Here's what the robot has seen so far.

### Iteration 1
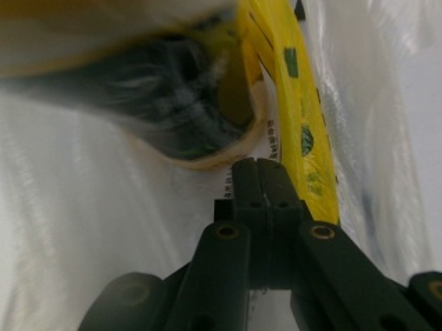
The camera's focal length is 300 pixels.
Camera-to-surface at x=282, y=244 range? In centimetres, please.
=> 7.7 cm from the camera.
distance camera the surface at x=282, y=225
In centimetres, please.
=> 7.7 cm from the camera.
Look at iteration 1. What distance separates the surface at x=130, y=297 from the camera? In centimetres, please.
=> The camera is 5.4 cm from the surface at x=130, y=297.
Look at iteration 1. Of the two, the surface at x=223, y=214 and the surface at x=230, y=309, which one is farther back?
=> That would be the surface at x=223, y=214.

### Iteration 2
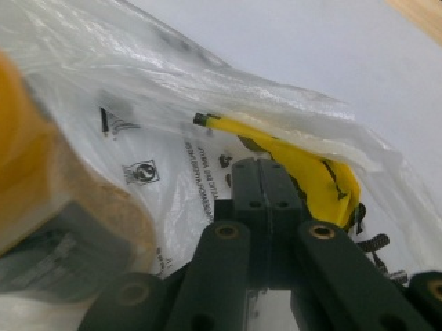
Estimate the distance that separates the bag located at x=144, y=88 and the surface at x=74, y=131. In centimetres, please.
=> Around 5.3 cm.
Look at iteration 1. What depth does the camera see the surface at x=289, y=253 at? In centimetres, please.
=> Maybe 7.6 cm.
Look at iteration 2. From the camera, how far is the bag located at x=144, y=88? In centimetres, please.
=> The camera is 20.2 cm from the bag located at x=144, y=88.
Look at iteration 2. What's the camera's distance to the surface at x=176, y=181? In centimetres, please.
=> Depth: 18.1 cm.
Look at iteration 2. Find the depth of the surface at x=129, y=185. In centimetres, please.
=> About 18.1 cm.
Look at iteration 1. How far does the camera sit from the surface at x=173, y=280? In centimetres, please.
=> Approximately 6.2 cm.
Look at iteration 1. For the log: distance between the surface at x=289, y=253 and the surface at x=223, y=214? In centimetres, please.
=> Somewhere around 2.1 cm.
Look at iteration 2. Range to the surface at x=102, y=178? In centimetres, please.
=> 17.8 cm.
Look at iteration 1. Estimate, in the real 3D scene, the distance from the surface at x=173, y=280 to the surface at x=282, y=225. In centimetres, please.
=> I get 3.1 cm.
